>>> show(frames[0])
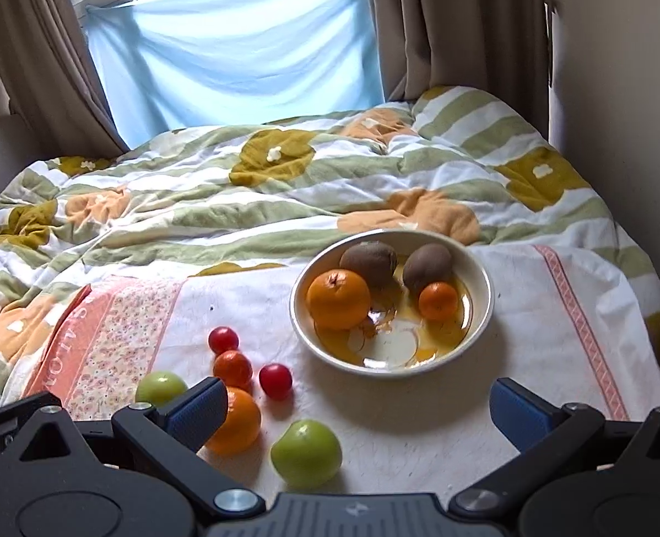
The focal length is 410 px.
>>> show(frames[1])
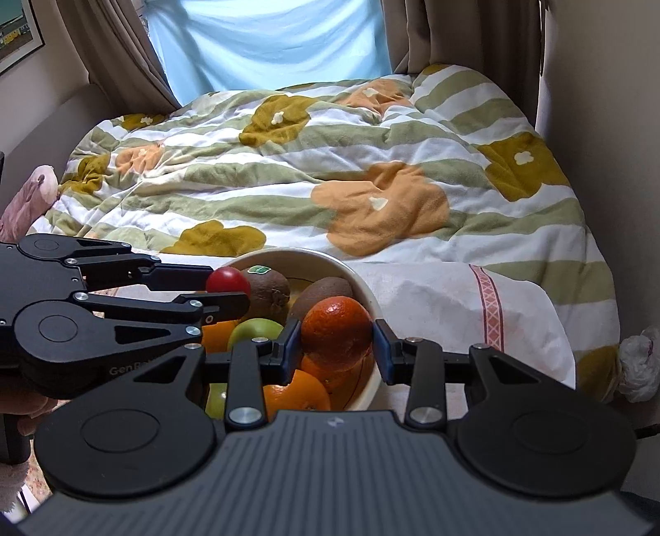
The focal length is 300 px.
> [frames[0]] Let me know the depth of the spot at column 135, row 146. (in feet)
Roughly 5.3 feet from the viewpoint.
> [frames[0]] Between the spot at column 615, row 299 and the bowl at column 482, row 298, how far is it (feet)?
Somewhere around 0.5 feet.
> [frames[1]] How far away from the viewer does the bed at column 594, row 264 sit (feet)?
I'd estimate 1.3 feet.
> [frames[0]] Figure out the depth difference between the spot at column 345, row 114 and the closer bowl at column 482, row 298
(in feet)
The gap is 3.2 feet.
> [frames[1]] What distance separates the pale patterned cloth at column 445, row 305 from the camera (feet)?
Maybe 0.9 feet.
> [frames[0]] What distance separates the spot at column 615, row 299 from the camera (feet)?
Roughly 1.2 feet.
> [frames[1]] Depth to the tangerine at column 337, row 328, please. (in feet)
The tangerine at column 337, row 328 sits about 0.4 feet away.
